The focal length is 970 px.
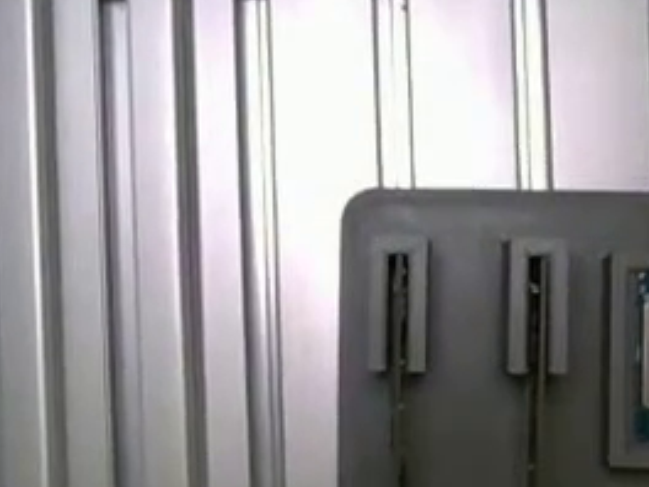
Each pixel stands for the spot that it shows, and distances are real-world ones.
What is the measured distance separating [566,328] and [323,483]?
85mm

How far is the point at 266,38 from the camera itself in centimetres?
29.0

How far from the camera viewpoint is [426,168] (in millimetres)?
279

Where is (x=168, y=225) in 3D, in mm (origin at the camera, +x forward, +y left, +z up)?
(287, 44, 5)

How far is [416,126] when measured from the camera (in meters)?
0.281

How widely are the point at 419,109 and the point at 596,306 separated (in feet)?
0.249

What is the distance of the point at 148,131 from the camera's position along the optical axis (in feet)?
0.950

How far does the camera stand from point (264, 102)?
0.946 ft

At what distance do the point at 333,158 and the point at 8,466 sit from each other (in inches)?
5.08

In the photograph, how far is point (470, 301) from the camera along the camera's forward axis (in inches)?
10.47

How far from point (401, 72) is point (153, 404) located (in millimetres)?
120

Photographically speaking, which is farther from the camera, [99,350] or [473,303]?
[99,350]

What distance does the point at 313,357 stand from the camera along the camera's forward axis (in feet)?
0.910

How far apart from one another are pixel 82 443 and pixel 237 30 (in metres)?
0.128

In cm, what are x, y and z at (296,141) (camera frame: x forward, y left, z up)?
(28.4, 0.8, 2.9)

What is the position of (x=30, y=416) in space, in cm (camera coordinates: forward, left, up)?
(28.7, 8.4, -5.0)

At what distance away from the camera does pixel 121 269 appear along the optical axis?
28.8 cm

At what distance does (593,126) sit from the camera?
0.901 ft

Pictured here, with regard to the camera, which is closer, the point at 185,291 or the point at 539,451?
the point at 539,451

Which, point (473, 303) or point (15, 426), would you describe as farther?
point (15, 426)

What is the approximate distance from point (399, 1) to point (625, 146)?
78mm
